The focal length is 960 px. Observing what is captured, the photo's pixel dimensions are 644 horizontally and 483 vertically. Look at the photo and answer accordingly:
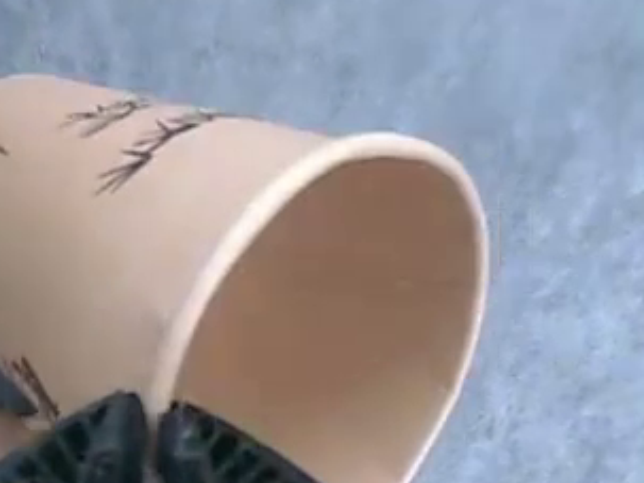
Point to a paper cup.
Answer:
(128, 220)

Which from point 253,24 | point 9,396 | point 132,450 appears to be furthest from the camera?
point 253,24

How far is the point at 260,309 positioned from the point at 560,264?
9.7 centimetres

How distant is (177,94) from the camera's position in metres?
0.25

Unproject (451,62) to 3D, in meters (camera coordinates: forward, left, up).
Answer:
(0.260, -0.034, 0.047)

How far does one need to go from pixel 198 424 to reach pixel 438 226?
67 millimetres

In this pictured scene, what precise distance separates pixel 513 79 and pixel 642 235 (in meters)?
0.05

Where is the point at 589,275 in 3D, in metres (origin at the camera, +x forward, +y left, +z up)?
(0.259, -0.069, -0.009)

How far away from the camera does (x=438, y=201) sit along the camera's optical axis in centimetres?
16.3

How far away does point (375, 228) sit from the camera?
177mm

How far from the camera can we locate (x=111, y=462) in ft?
0.36

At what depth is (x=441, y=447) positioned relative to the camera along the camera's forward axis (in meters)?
0.25

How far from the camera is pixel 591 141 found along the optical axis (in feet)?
0.87

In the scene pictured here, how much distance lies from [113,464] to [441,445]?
14.9 cm

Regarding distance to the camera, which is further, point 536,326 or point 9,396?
point 536,326

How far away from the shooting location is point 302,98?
9.89 inches

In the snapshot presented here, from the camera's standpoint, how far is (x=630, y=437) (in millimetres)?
255

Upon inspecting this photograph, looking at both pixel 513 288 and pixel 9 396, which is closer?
pixel 9 396
